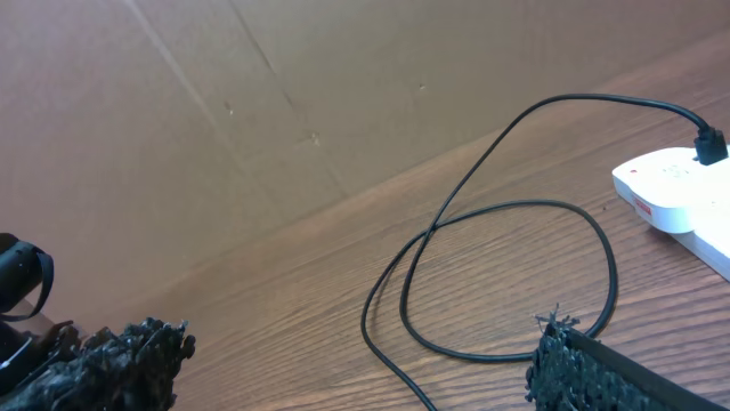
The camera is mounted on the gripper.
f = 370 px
Nudging the power strip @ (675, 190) so it sits nearer the image's vertical centre line means moving it which way, left or right?
Options: left | right
-> left
Suppose the picture is rotated 360 degrees. Which side of the gripper would the power strip then be on, right or left?
Options: left | right
-> right
In the camera's view, would moving the gripper a little to the left bring it sideways nearer to the plug?
Options: yes | no
-> no
If the hand sits mid-frame, which side of it, right or left, has more room to spare because of the plug?
Options: right | left
-> left
